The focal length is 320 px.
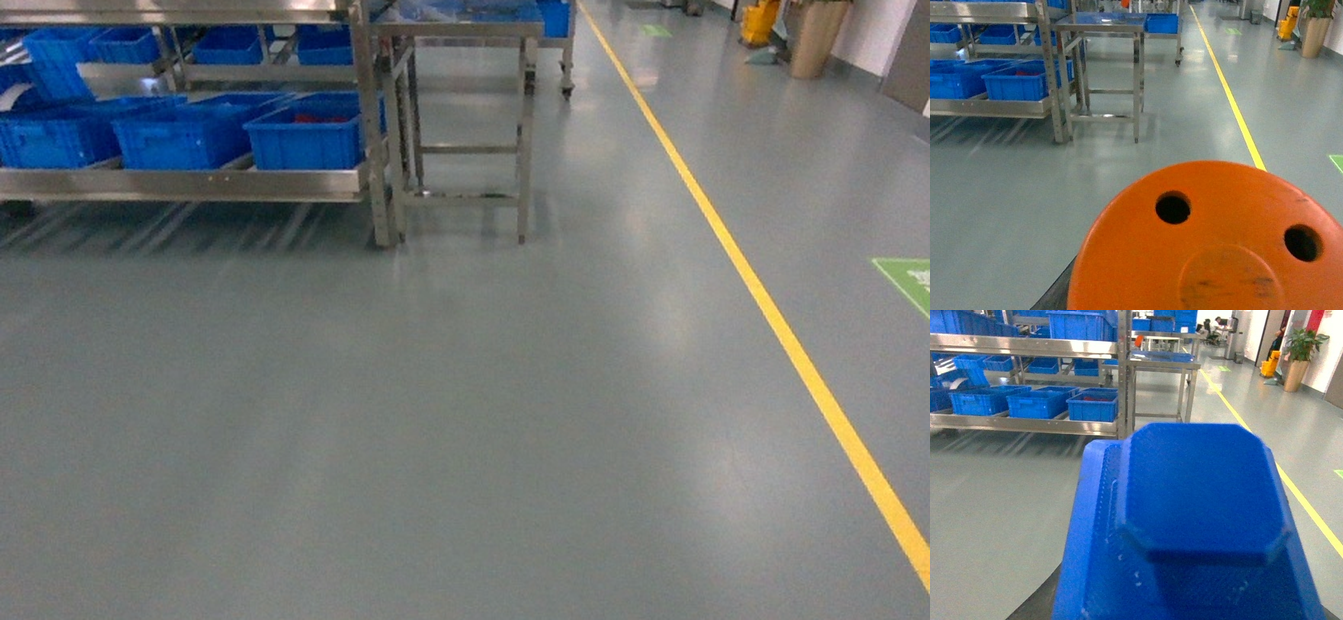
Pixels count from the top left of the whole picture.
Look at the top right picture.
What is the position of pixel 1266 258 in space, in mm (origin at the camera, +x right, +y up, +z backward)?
(30, -24, -73)

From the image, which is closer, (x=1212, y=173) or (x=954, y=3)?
(x=1212, y=173)

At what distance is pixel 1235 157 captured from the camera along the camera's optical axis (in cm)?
212.4

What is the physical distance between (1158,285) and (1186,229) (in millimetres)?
15

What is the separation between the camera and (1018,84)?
6.432ft

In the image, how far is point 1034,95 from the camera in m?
1.984

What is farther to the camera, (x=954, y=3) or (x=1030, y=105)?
(x=1030, y=105)

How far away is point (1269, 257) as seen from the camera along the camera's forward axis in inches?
2.88

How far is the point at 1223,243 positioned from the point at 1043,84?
2.114 m

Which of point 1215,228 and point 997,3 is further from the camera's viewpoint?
point 997,3

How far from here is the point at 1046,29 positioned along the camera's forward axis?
1864mm

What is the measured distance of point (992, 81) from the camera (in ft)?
6.446

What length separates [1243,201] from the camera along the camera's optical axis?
8.2 cm

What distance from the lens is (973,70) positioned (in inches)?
92.45

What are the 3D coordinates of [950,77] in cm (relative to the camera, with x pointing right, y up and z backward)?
(-113.7, 47.5, -199.0)

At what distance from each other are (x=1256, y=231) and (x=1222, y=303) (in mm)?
20
